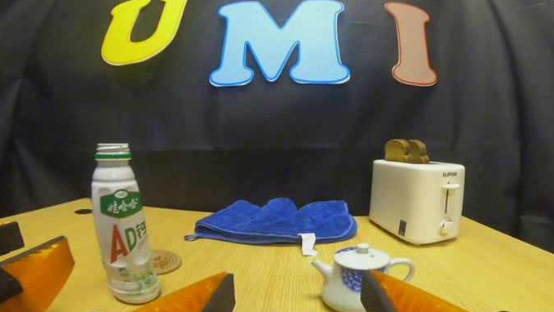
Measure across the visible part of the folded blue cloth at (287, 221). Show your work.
Physical span: about 31.5 cm
Endpoints: (197, 221), (355, 221)
Span in the image = 355 - 197 = 158 px
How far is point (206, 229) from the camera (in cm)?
47.5
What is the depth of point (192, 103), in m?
0.624
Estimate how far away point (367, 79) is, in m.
0.623
